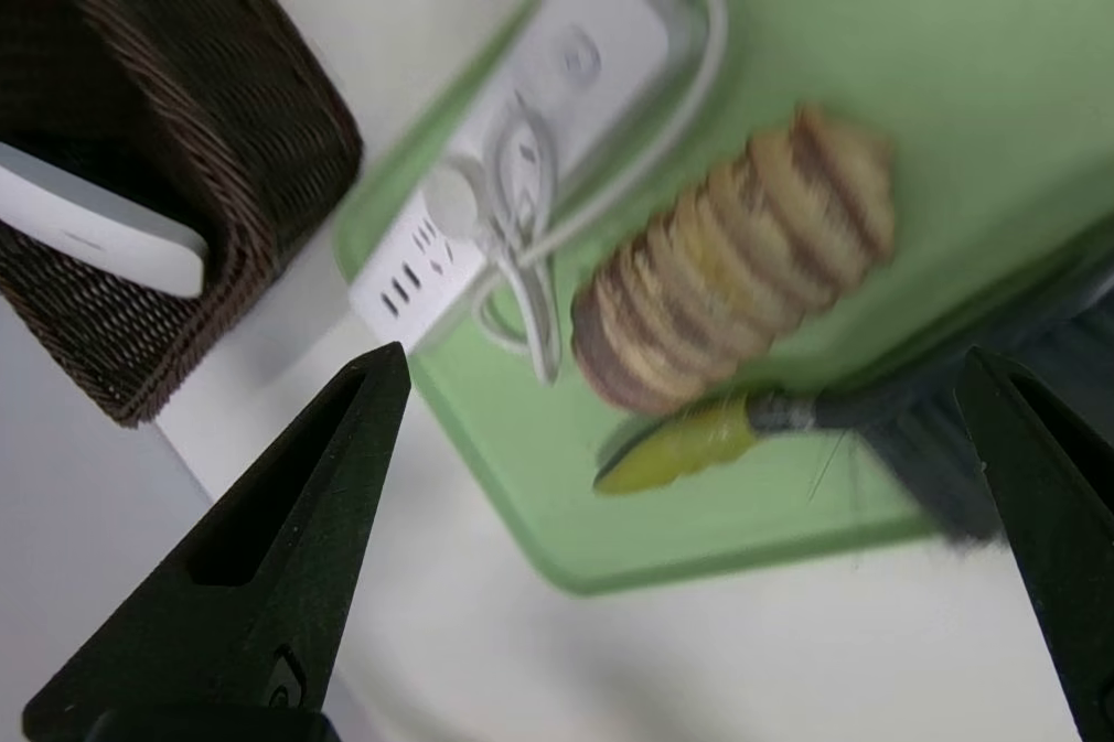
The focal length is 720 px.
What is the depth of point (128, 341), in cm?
49.1
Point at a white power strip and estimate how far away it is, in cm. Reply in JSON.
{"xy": [599, 51], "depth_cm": 25.1}
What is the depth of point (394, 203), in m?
0.38
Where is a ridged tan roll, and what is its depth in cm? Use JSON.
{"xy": [771, 238], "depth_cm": 23.7}
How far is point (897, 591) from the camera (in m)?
0.33
